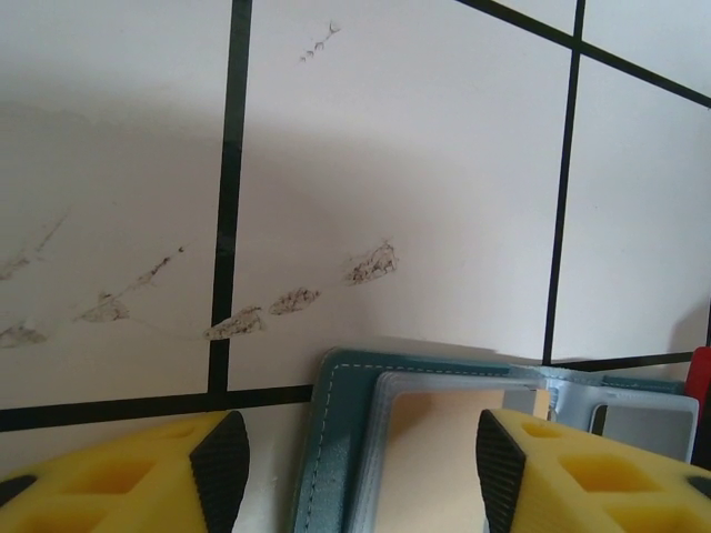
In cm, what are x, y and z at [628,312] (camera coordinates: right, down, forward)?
(9.8, 1.5, 15.5)

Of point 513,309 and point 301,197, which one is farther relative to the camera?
point 513,309

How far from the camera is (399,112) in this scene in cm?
10.5

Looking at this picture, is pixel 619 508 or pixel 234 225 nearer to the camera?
pixel 619 508

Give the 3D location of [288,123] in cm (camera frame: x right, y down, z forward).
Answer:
(-1.4, -3.1, 9.3)

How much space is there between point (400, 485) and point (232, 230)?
0.232 feet

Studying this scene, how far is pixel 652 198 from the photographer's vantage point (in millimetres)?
156

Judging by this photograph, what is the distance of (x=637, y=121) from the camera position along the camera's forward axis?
0.15 meters

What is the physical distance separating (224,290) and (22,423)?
4.1 centimetres

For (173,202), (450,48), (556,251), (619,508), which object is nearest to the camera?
(619,508)

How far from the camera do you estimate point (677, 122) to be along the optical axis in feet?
0.52

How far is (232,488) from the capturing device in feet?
0.29

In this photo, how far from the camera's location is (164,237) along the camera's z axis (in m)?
0.08

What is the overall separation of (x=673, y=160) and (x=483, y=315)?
0.10 m

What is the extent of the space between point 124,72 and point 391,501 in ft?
0.35

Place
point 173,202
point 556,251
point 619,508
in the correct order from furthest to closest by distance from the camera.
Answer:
1. point 556,251
2. point 173,202
3. point 619,508

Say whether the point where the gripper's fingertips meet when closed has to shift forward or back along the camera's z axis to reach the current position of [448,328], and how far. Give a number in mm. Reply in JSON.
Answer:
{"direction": "forward", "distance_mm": 23}

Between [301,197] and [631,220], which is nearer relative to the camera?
[301,197]

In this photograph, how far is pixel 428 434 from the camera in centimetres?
10.6

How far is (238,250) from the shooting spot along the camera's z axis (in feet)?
0.30

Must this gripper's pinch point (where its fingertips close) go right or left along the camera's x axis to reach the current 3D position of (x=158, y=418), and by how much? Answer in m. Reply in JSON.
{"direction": "left", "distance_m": 0.040}

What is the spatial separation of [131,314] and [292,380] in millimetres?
36

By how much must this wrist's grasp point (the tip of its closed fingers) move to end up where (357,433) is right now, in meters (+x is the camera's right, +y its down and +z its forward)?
(-0.001, 0.003, 0.004)

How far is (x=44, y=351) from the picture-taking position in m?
0.08

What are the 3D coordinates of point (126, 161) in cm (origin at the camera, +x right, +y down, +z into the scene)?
(-4.1, -2.0, 8.0)

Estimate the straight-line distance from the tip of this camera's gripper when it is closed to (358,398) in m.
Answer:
0.007

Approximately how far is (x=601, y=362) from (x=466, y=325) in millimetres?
64
